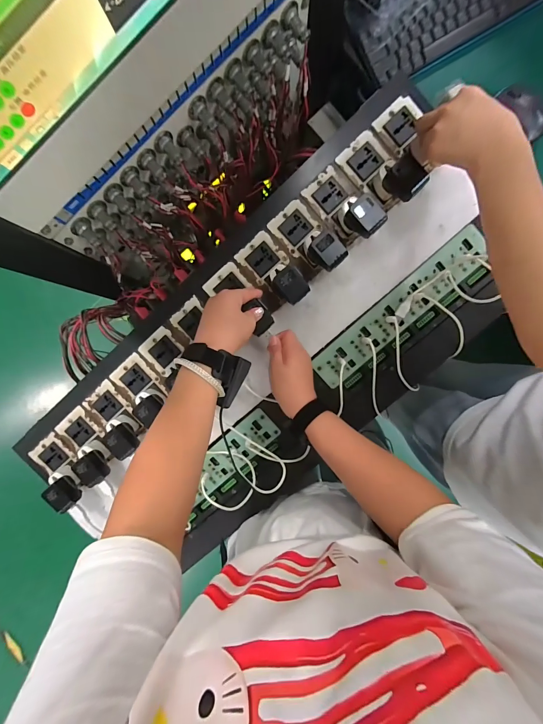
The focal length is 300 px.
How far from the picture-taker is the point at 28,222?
314 millimetres

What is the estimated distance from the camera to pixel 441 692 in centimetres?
15.8

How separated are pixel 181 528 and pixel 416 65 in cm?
73.8

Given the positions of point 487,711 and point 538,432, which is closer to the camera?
point 487,711

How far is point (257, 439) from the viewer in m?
0.523

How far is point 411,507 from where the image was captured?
342 mm

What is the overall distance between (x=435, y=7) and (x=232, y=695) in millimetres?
839

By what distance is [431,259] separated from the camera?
49.3 cm

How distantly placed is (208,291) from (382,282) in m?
0.275

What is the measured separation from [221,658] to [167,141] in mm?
563

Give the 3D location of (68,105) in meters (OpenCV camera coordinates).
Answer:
(-0.176, -0.221, 0.260)

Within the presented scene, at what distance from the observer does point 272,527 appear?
44.5 centimetres

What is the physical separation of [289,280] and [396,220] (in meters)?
0.197

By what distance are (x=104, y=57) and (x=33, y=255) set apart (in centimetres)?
39.7

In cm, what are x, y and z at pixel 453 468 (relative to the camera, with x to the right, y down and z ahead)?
(29.7, 17.5, 50.8)

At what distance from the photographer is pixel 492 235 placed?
317 mm

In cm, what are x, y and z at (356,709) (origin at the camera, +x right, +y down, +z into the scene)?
(4.5, 18.7, 16.3)

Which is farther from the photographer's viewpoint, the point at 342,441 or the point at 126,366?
the point at 126,366

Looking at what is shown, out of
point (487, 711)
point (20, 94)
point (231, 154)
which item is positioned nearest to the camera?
point (487, 711)

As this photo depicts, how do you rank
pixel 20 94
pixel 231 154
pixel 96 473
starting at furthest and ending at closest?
pixel 231 154 → pixel 96 473 → pixel 20 94

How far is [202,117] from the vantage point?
1.412ft

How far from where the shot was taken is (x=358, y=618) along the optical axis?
20.9 centimetres

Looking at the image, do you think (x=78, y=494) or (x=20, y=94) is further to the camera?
(x=78, y=494)
